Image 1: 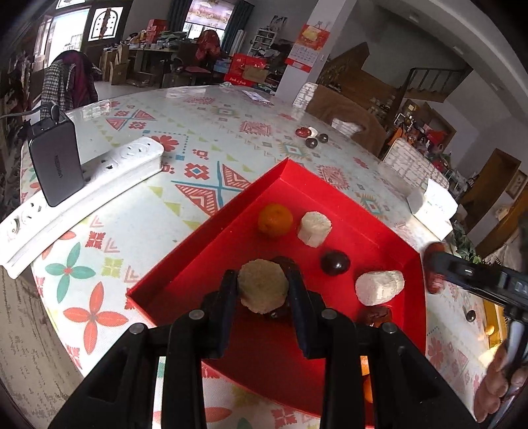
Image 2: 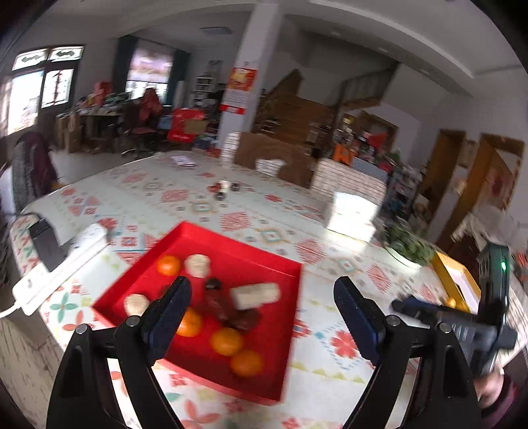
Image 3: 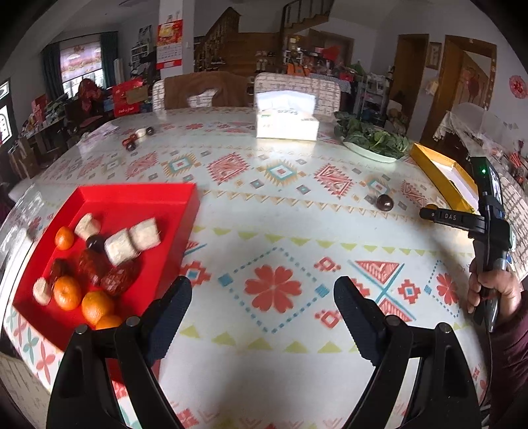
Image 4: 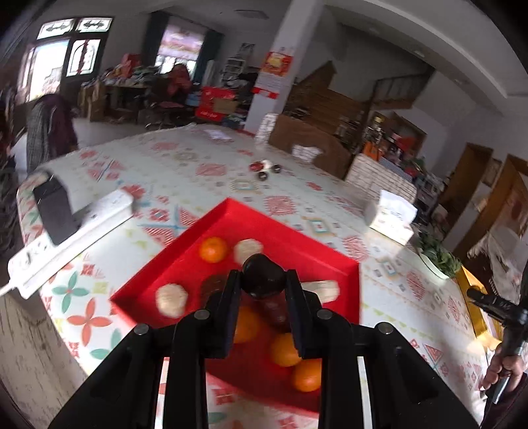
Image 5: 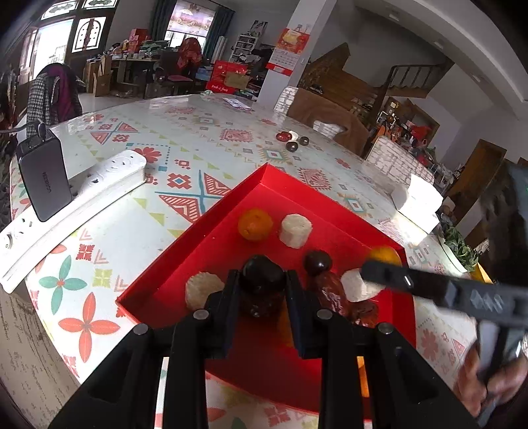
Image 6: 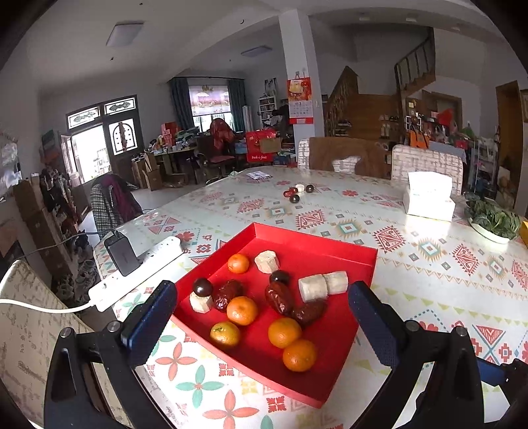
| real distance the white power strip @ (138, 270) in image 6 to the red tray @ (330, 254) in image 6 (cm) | 33.5 |
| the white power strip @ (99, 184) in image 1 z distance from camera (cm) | 13.6 |
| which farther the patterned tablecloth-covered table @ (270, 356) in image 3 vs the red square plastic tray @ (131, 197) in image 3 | red square plastic tray |
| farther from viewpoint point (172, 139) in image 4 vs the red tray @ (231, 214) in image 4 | point (172, 139) in image 4 |
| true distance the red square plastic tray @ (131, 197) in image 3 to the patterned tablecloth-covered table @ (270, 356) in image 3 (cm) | 27.3 |
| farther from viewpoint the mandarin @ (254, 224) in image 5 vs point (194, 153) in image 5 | point (194, 153) in image 5 |
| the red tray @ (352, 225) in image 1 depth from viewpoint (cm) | 25.6 |
